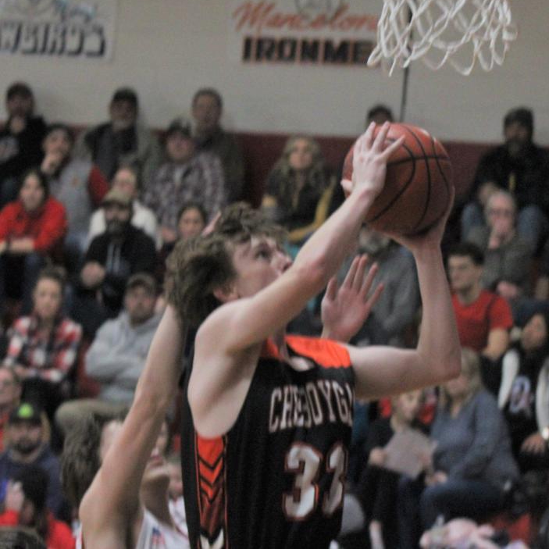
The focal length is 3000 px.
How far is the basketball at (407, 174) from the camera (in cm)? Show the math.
Edge pixels: (423, 129), (395, 237)
Physical size ≈ 25.2 cm
Size in the image = √((423 - 395)² + (237 - 129)²) = 112 px
Distance from the camera = focal length · physical size / size in the image = 3000 · 25.2 / 112 = 675.0 cm
